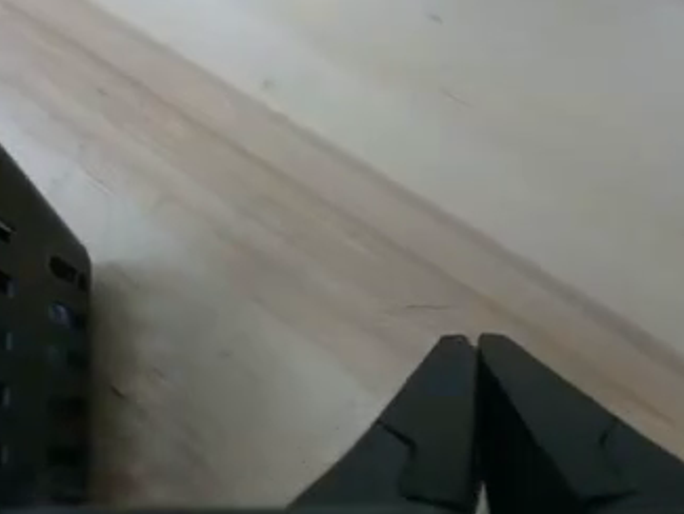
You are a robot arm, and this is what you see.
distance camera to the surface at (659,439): 0.09 m
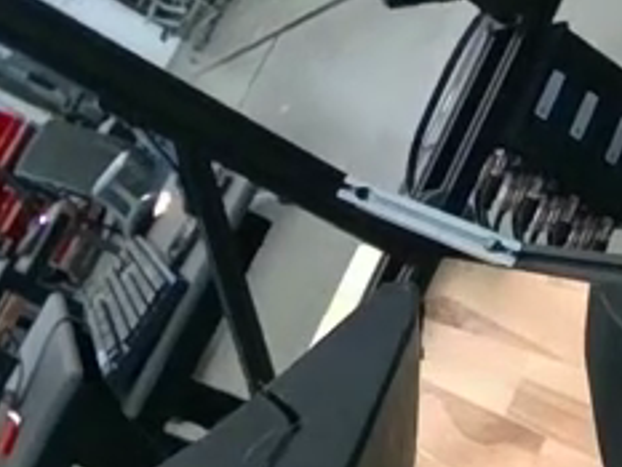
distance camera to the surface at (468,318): 0.64 m
